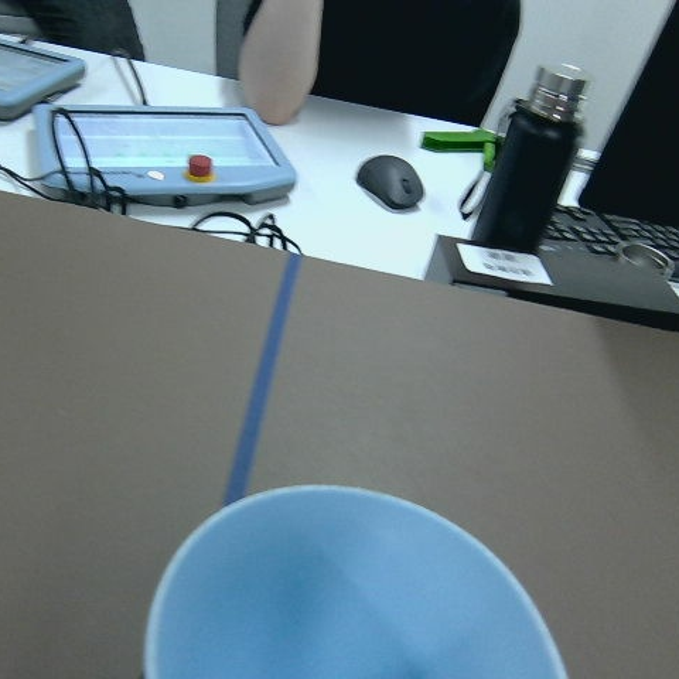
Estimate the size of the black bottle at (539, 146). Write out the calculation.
Actual size ≈ 16.8 cm
Opposite edges: (503, 248), (568, 66)
Apparent size = √((568 − 503)² + (248 − 66)²) = 193 px
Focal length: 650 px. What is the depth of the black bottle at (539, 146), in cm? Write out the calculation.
Depth = focal length × actual size / apparent size = 650 × 16.8 / 193 = 56.6 cm
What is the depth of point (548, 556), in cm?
36.6
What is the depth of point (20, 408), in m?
0.395
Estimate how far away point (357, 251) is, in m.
0.741
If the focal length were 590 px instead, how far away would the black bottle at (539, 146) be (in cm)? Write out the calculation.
Depth = focal length × actual size / apparent size = 590 × 16.8 / 193 = 51.4 cm
